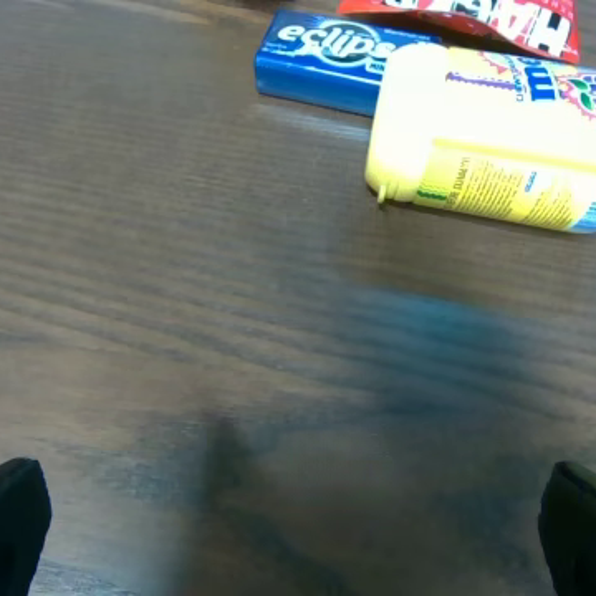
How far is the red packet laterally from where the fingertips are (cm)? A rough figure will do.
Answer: Right by 11 cm
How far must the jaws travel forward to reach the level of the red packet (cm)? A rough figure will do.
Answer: 21 cm
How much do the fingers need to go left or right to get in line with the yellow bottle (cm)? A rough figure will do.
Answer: Right by 7 cm
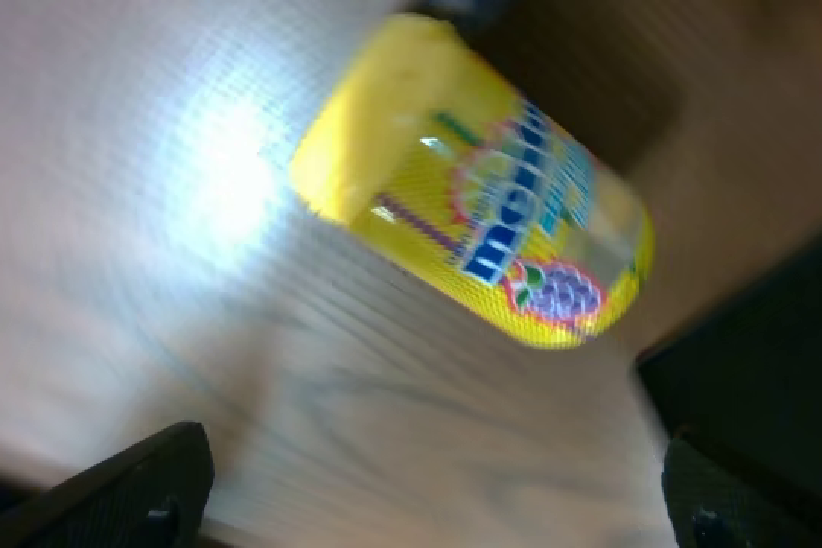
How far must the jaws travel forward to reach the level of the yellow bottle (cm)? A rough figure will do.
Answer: 4 cm
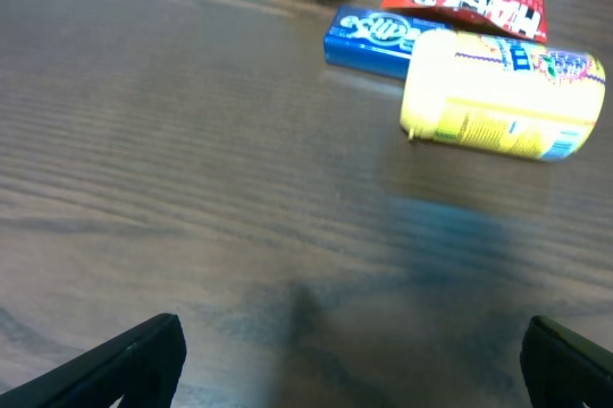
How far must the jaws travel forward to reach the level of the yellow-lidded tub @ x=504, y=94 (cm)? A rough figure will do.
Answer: 11 cm
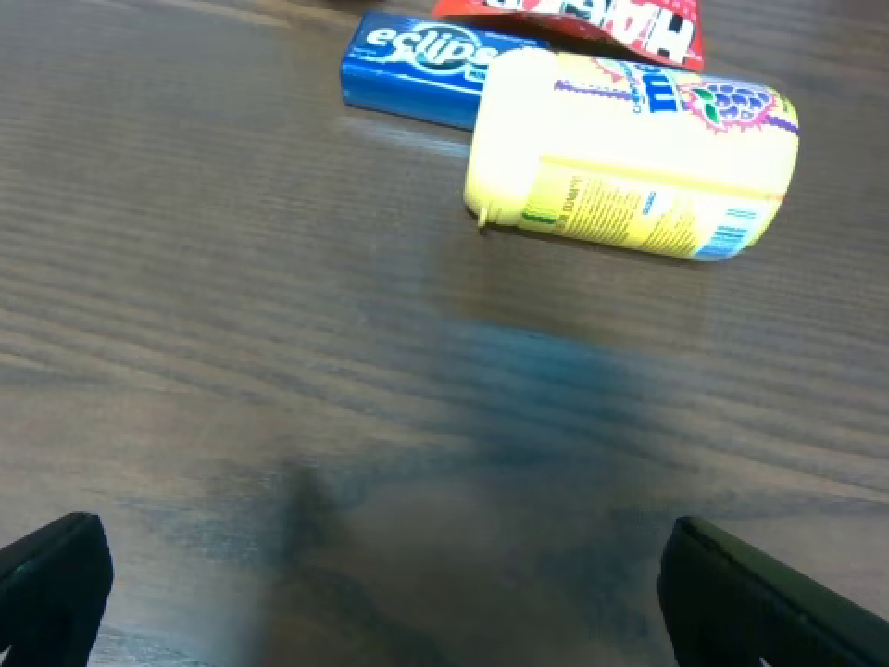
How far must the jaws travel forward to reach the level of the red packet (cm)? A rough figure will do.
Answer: 21 cm
